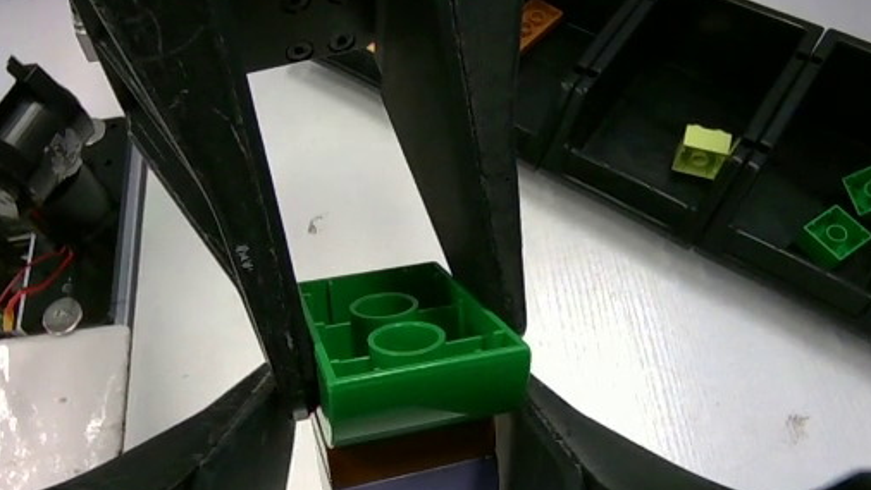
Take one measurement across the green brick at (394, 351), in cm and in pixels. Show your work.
True size ≈ 3.2 cm
Endpoints: (317, 364), (513, 332)
Apparent size = √((513 − 317)² + (364 − 332)²) = 199 px
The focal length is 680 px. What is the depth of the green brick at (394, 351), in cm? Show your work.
Depth = focal length × true size / apparent size = 680 × 3.2 / 199 = 10.9 cm
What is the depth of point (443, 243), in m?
0.138
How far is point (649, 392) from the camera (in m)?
0.440
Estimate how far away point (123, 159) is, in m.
0.568
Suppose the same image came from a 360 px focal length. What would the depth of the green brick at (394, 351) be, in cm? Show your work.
Depth = focal length × true size / apparent size = 360 × 3.2 / 199 = 5.8 cm
